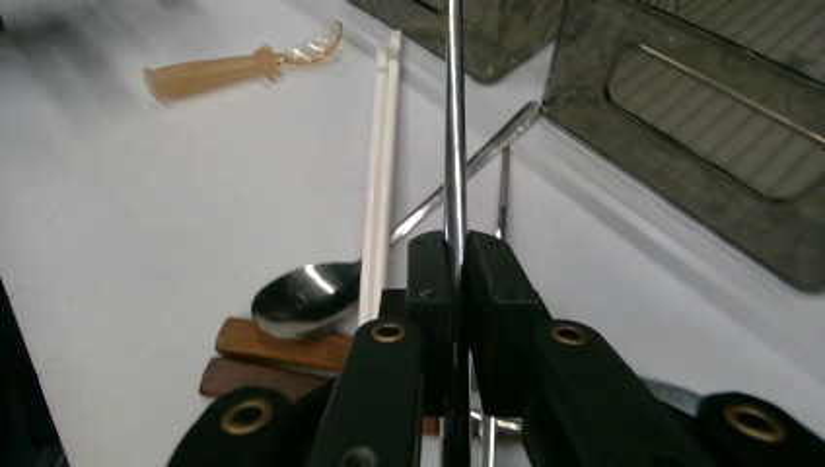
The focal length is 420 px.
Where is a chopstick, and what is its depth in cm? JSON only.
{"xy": [388, 69], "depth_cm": 26.0}
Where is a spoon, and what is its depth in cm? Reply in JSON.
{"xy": [179, 80], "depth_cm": 26.4}
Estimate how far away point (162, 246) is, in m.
0.214
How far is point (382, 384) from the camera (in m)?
0.057
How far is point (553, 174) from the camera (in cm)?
21.3
